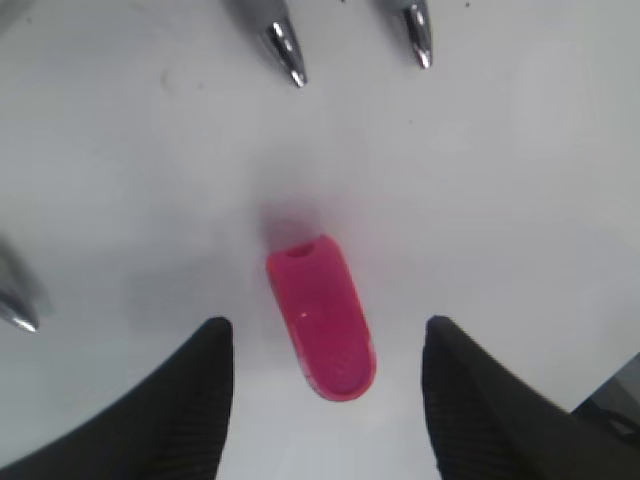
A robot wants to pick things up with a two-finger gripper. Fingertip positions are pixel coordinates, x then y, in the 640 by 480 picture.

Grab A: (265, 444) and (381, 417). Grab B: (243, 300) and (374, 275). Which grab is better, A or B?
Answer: B

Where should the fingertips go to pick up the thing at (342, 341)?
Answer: [[241, 320], [380, 270]]

